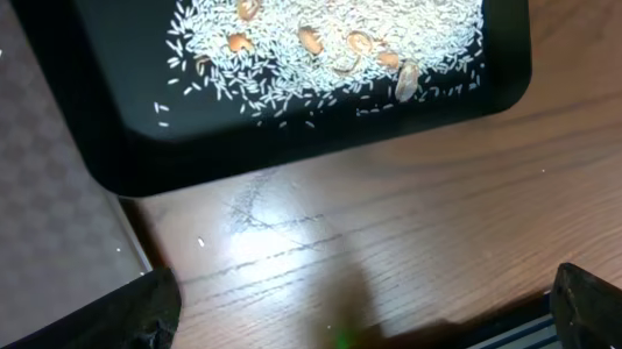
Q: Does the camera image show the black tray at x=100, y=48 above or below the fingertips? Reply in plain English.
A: In the camera image, the black tray at x=100, y=48 is above the fingertips.
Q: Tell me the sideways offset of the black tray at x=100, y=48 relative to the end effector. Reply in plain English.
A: About 15.8cm left.
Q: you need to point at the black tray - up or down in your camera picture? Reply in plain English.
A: The answer is up.
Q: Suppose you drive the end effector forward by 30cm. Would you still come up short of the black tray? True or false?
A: False.
